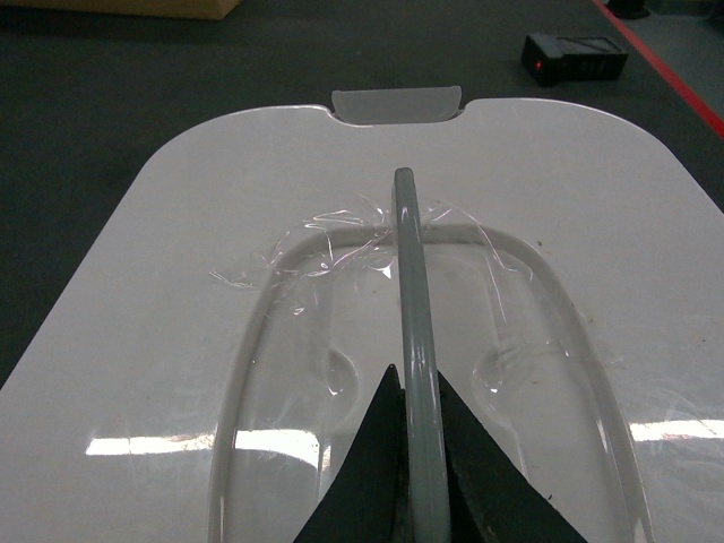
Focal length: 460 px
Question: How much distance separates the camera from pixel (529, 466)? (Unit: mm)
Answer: Approx. 109 millimeters

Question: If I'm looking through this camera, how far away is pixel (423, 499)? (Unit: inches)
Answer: Approx. 2.6 inches

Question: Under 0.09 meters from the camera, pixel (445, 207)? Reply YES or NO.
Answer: NO

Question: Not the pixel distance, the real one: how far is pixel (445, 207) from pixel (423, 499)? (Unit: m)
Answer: Approx. 0.123 meters

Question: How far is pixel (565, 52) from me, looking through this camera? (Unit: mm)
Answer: Approx. 683 millimeters

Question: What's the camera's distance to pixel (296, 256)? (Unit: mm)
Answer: Approx. 157 millimeters

